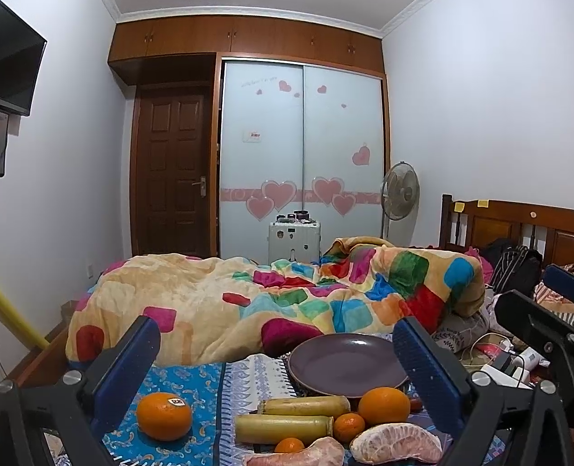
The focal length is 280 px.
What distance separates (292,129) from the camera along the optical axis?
7.310 ft

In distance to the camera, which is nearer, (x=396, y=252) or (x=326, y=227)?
(x=396, y=252)

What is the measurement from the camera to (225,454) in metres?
0.23

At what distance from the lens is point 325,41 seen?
214.1cm

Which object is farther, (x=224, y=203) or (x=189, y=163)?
(x=189, y=163)

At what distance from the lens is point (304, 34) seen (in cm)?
209.3

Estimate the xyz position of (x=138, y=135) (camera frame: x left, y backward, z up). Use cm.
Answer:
(154.5, -250.2, 103.2)

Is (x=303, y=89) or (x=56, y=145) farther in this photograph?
(x=303, y=89)

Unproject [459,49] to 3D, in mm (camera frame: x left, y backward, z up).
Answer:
(-1180, -1310, 1241)

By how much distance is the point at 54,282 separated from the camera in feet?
4.13

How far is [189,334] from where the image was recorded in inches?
23.50

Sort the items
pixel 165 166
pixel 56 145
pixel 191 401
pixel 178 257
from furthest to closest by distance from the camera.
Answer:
pixel 165 166, pixel 56 145, pixel 178 257, pixel 191 401

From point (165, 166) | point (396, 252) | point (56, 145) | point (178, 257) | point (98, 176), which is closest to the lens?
point (396, 252)

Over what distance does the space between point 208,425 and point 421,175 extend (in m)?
2.17

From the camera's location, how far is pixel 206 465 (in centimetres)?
20.7

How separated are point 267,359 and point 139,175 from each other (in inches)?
105.97

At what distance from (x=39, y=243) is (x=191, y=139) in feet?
6.12

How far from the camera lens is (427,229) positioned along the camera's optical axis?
75.70 inches

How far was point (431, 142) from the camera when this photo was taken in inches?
71.41

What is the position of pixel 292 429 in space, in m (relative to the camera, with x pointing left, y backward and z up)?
(-0.007, -0.250, -0.213)

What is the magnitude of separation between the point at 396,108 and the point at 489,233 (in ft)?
4.77

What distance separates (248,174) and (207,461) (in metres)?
2.13

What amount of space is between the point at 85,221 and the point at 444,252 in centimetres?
226.3
